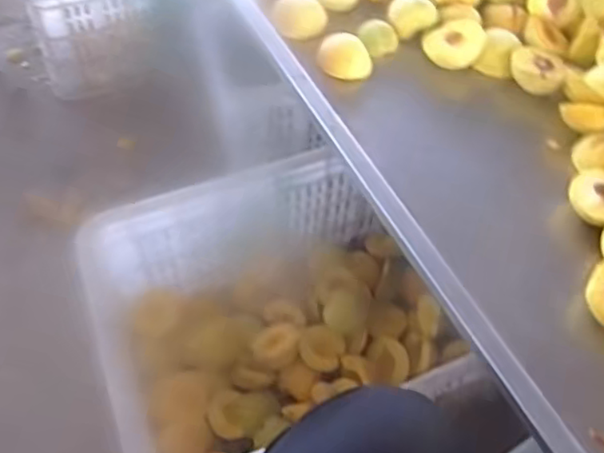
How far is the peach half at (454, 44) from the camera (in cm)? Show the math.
Edges: (420, 42), (486, 42)
Real span: about 8.8 cm
Span in the image = 486 - 420 = 66 px
Focal length: about 630 px
Depth = focal length * real span / span in the image = 630 * 8.8 / 66 = 84.0 cm
